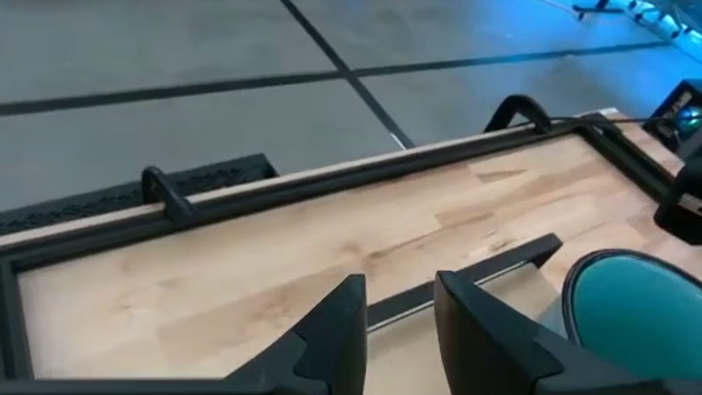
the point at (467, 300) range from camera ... 86 millimeters
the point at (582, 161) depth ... 749 millimeters
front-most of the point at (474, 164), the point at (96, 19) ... the point at (474, 164)
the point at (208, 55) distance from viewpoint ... 2211 millimeters
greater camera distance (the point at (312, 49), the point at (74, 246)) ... the point at (312, 49)
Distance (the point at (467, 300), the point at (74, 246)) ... 418 millimeters
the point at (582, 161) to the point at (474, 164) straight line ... 226 millimeters
